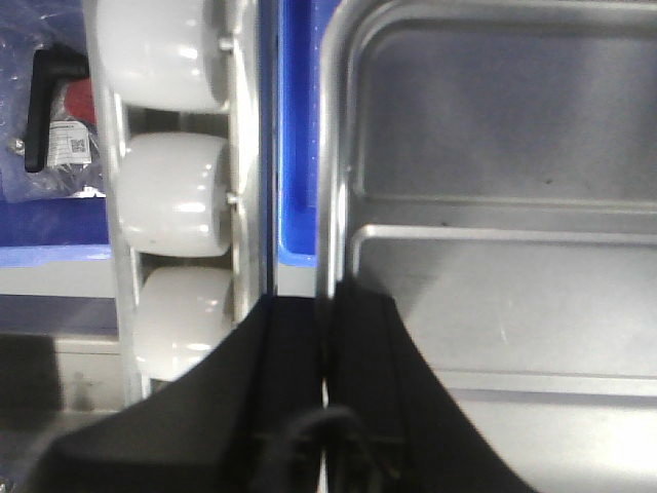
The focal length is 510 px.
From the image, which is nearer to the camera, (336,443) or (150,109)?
(336,443)

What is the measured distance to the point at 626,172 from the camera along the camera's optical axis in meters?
0.119

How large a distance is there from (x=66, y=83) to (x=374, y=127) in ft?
1.651

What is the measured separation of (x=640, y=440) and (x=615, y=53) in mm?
112

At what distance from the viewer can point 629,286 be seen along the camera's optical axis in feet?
0.427

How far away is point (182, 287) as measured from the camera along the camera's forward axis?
142 millimetres

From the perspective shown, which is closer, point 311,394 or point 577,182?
point 311,394

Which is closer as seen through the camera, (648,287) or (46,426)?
(648,287)

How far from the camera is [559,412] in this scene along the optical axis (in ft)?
0.474

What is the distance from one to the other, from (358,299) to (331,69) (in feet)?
0.168

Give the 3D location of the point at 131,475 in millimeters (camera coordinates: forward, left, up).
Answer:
(50, 18, -25)

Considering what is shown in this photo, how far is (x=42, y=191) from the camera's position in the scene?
1.857 ft

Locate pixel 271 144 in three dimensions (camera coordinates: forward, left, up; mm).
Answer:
(144, 13, 23)

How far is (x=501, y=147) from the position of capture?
117 mm

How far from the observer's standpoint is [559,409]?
144 millimetres

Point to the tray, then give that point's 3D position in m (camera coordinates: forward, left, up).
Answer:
(176, 196), at (0.127, 0.035, 0.007)

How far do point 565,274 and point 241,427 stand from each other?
9.8cm

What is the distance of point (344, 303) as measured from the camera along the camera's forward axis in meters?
0.110
